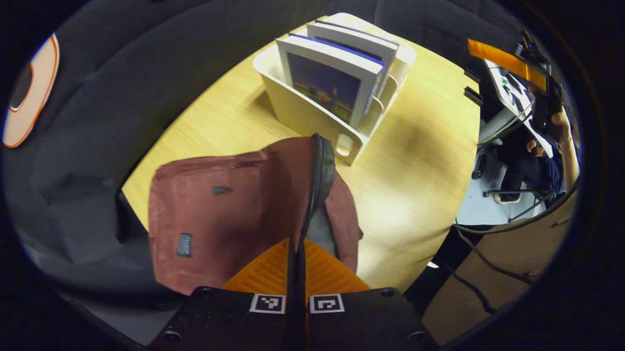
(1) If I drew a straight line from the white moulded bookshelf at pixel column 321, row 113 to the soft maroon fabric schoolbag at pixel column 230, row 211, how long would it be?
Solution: about 26.7cm
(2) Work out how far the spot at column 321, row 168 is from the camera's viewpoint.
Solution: about 15.3cm
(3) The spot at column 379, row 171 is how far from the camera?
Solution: about 41.3cm
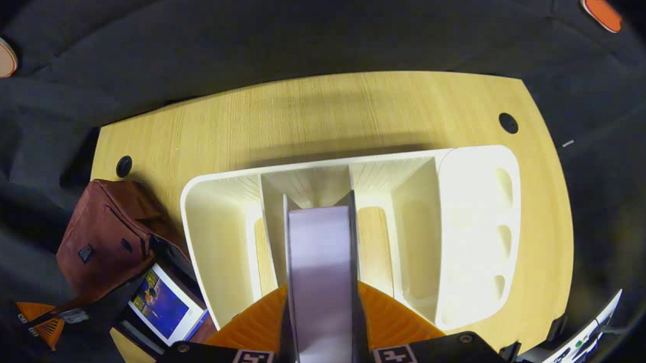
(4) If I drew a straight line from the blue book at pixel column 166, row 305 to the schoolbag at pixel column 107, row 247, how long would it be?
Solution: about 15.0cm
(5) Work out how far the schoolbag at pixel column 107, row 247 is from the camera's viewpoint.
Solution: about 27.9cm
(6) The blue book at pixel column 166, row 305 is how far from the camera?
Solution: about 29.1cm
